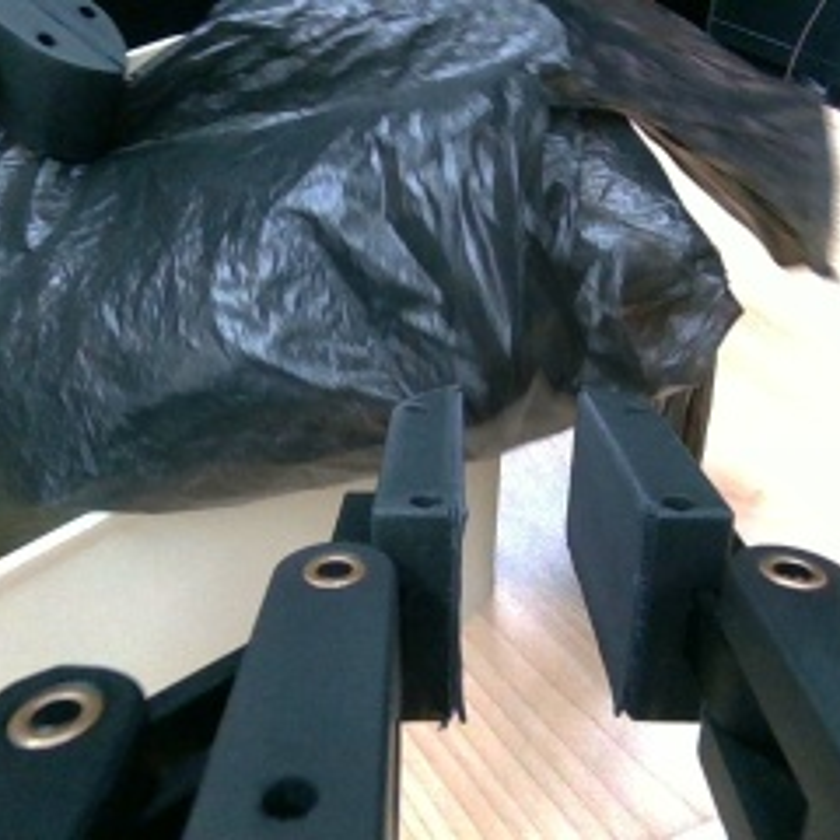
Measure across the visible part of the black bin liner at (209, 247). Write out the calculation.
Real size ~ 9.3 cm
Opposite edges: (170, 52), (259, 494)
Size in pixels = sqrt((259 - 170)**2 + (494 - 52)**2) = 451 px
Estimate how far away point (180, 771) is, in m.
0.062
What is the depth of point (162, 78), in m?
0.155
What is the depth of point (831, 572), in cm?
7.1
